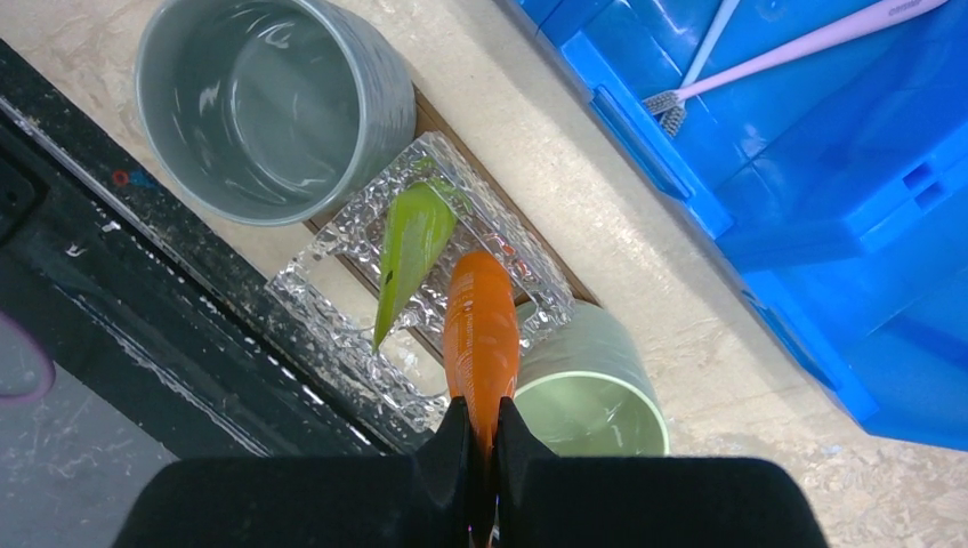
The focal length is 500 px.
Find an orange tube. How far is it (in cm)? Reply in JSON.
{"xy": [482, 347], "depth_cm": 15.2}
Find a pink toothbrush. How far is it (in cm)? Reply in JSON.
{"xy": [838, 29], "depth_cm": 27.1}
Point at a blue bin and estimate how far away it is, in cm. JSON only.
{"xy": [812, 168], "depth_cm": 24.5}
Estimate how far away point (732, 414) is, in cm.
35.8
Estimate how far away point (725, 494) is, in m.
0.032
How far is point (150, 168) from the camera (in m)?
0.305
